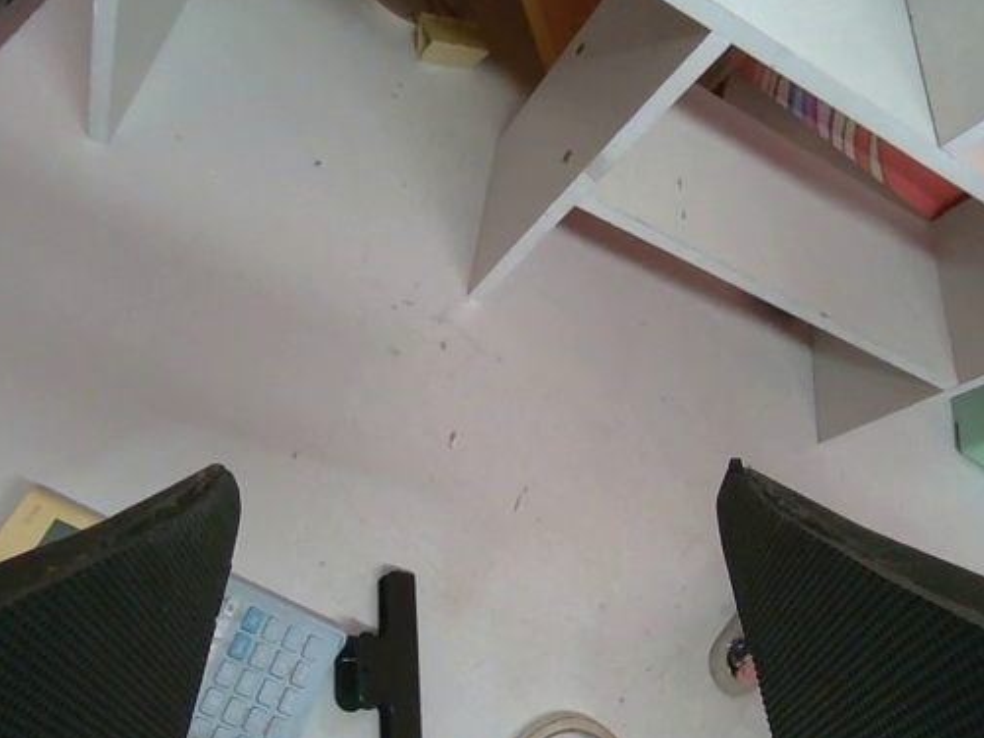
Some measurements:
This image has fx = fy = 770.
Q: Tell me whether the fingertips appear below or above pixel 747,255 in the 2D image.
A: The fingertips appear below pixel 747,255 in the 2D image.
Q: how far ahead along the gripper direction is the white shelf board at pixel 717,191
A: To be level with the white shelf board at pixel 717,191, the gripper must still advance 321 mm.
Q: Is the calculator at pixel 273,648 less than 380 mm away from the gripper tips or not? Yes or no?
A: Yes.
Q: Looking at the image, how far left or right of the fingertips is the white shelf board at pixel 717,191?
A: The arm's lateral step to align the jaws with the white shelf board at pixel 717,191 is 148 mm right.
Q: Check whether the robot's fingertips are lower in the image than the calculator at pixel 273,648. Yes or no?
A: No.
